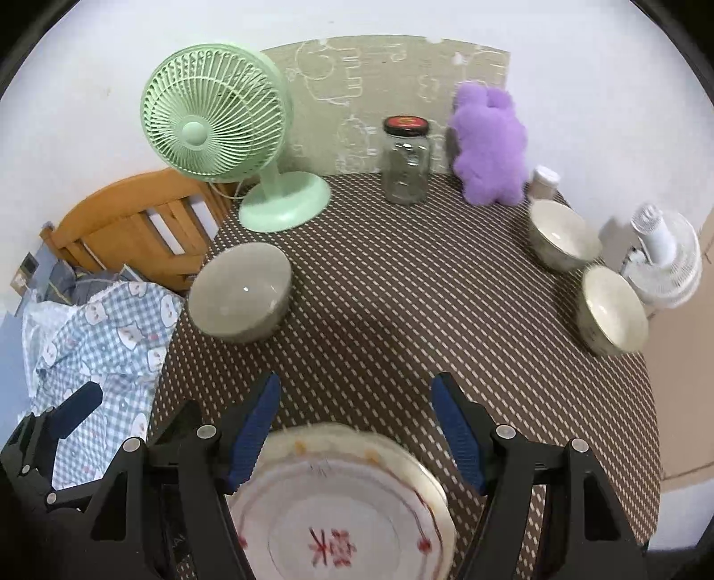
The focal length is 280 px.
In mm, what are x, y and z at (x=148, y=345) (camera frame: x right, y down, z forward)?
(-555, 107, 585)

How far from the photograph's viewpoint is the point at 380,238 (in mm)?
394

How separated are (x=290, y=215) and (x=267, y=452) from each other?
0.35 meters

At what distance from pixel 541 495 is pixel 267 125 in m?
0.50

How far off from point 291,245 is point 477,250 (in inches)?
10.87

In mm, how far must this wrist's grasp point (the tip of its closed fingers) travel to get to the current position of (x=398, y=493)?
121

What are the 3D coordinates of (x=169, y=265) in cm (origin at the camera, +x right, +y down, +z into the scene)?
(-57.8, -12.6, 71.4)

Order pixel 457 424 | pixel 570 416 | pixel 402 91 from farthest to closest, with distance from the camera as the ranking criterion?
pixel 402 91
pixel 570 416
pixel 457 424

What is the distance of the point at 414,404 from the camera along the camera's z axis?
0.857 ft

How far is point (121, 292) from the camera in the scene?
2.037 ft

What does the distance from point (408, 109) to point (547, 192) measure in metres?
0.30

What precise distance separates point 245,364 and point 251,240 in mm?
215

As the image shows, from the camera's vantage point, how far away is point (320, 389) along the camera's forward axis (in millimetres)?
279

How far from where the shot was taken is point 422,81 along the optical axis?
34.5cm

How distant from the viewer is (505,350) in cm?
28.1

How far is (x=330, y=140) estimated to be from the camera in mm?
455

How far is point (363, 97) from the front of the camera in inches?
14.94

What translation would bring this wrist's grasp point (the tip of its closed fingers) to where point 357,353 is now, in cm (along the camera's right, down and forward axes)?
(0.2, 1.6, 16.9)

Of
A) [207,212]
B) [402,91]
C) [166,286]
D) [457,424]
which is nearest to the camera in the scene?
[457,424]

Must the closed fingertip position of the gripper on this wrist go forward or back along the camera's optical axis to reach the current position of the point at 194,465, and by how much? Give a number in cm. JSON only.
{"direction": "back", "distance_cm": 7.2}

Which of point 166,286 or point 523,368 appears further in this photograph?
point 166,286

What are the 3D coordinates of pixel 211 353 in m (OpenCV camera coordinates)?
(-0.181, 0.061, 0.312)

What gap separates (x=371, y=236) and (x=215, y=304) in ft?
0.78

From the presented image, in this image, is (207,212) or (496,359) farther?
(207,212)

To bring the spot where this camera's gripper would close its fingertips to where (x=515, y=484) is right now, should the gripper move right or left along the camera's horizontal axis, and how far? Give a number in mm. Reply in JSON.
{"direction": "right", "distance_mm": 40}

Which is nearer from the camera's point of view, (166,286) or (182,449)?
(182,449)

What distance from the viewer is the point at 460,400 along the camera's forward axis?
0.299ft
